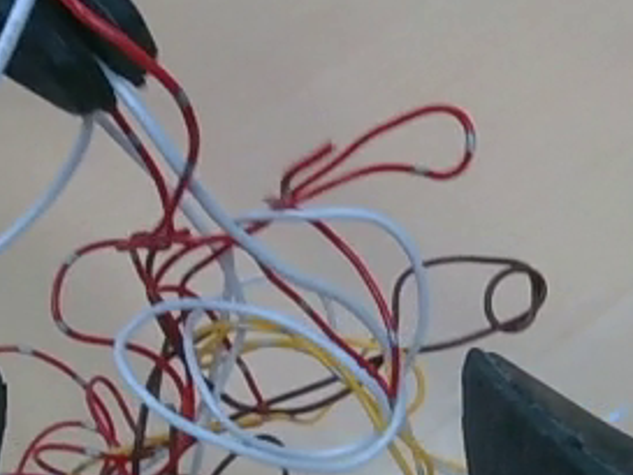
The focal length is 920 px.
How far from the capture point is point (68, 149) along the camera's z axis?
48.6 cm

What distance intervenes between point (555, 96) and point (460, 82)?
0.046 meters

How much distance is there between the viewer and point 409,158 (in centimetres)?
39.9

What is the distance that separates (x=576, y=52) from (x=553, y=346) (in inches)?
6.16

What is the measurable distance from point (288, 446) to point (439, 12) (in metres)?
0.246

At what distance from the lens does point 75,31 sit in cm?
12.7

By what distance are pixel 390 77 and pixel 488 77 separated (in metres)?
0.048

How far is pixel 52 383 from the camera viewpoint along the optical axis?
0.374 metres

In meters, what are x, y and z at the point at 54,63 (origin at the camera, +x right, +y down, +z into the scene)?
(-0.037, -0.024, 0.126)

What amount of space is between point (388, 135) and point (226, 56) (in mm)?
127

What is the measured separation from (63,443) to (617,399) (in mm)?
205

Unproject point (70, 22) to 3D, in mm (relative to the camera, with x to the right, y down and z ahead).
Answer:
(-34, -30, 127)

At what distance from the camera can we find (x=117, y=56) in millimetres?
130

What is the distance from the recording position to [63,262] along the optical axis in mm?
417

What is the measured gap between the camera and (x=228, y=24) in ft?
1.700

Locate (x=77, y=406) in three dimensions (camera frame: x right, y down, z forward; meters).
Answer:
(-0.096, 0.068, 0.361)

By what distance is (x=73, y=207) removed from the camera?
17.73 inches

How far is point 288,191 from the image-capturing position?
407mm
